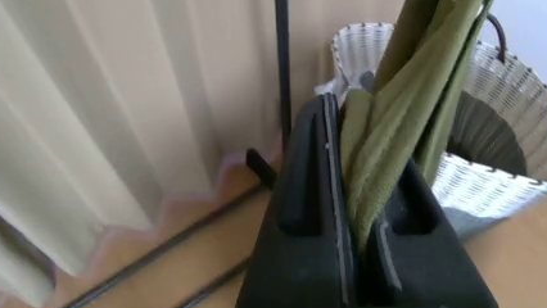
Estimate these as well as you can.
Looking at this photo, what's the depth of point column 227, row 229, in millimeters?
roughly 1152 millimeters

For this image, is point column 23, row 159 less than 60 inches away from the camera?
yes

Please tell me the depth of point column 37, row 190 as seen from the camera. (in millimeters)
roughly 897 millimeters

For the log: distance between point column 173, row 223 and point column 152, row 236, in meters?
roughly 0.062 meters

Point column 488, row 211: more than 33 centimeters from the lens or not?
yes

